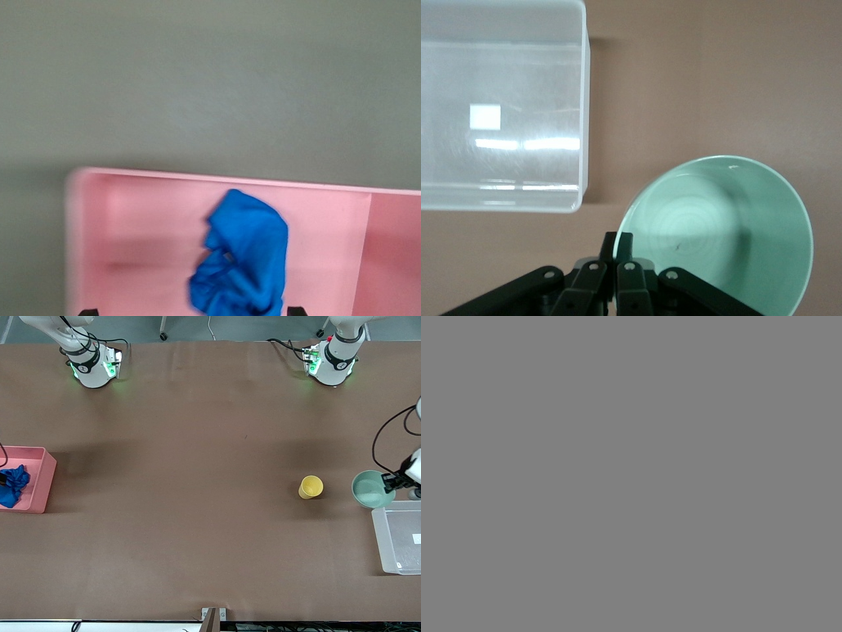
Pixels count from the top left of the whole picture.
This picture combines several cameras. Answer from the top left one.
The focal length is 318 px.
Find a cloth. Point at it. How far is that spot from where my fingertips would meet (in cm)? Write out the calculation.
Where the fingertips would meet: at (193, 312), depth: about 16.4 cm
Cloth: at (241, 262), depth: about 33.7 cm
Forward = object depth - fingertip depth = 33.7 - 16.4 = 17.3 cm
Right of the fingertips: about 4.0 cm
Down from the fingertips: about 0.9 cm
Total distance = sqrt(forward^2 + right^2 + down^2) = sqrt(17.3^2 + 4.0^2 + 0.9^2) = 17.8 cm
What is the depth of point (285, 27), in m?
0.326
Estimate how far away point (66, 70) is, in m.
0.306
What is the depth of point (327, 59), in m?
0.338
